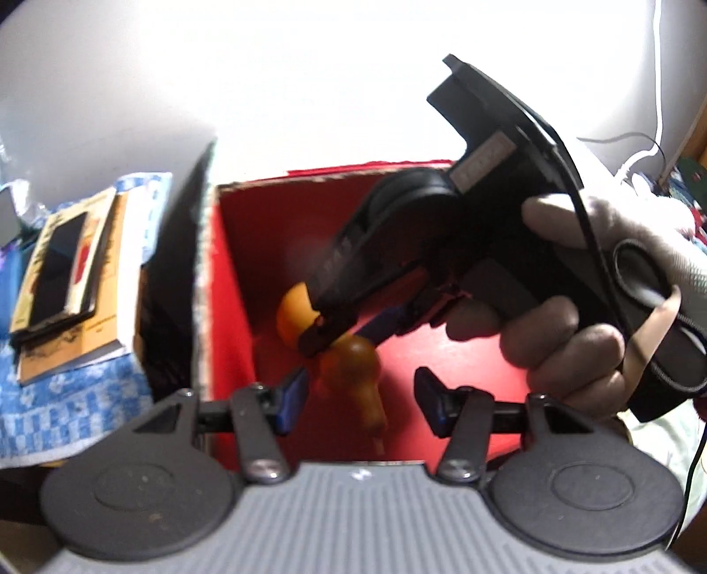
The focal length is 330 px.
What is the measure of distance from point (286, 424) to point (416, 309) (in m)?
0.120

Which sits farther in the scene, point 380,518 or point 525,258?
point 525,258

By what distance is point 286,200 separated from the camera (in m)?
0.203

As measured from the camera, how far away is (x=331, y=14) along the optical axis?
363mm

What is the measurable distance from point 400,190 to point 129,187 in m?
0.467

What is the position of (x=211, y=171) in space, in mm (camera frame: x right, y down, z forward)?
(-214, -170, 402)

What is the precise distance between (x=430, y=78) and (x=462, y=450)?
618mm

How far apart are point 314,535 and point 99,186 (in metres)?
0.674

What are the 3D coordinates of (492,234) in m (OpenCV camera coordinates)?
(0.053, -0.024, 0.128)

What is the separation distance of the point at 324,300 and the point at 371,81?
49.0cm

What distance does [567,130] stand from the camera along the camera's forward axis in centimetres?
66.5

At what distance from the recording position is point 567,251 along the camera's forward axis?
0.354 ft

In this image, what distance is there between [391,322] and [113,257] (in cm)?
32.7

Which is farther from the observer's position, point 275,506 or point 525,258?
point 525,258

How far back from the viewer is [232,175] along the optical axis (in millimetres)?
396

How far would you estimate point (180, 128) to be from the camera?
1.436ft

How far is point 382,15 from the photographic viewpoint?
0.382m

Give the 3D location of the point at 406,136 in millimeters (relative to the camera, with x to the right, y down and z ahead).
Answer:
(67, -252, 483)

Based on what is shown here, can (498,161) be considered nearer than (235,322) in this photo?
Yes

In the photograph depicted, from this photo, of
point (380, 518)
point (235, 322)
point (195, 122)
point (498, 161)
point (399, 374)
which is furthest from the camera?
point (195, 122)

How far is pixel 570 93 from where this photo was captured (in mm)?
571

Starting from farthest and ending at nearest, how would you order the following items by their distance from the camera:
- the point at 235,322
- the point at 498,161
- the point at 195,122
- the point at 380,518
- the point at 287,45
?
the point at 195,122, the point at 287,45, the point at 235,322, the point at 498,161, the point at 380,518

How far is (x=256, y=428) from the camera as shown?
7.6cm
